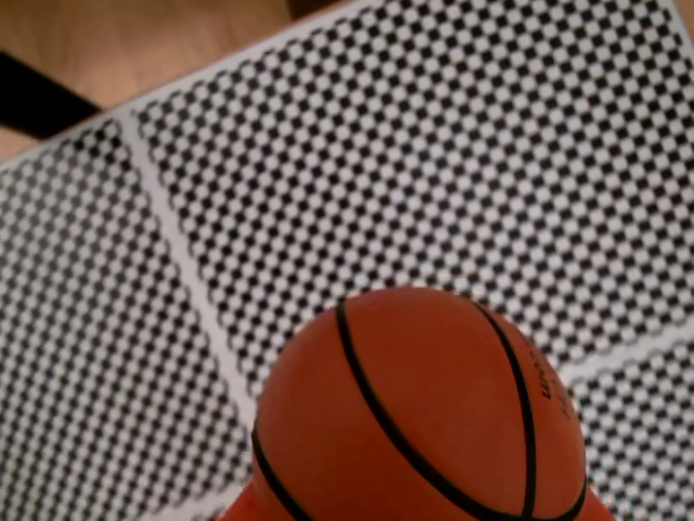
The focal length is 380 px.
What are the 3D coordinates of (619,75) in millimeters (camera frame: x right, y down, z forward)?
(138, -96, 188)

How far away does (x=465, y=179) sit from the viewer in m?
0.191

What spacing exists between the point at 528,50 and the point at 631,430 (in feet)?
0.668

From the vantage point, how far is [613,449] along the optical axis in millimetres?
198

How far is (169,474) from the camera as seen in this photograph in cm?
20.8

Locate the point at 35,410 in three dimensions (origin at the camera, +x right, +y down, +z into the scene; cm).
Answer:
(-17.3, 8.1, 20.8)

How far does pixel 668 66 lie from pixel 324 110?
0.176m

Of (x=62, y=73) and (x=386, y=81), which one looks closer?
(x=386, y=81)

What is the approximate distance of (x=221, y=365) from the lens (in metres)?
0.201

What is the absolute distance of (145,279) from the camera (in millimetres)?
201

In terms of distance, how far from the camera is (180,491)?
20.8 centimetres

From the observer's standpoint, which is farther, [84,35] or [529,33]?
[84,35]

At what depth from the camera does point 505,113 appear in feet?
0.623

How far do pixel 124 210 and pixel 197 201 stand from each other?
0.132 feet

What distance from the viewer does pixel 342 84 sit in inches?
7.59

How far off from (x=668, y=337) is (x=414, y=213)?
0.146 m

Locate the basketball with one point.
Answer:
(419,413)
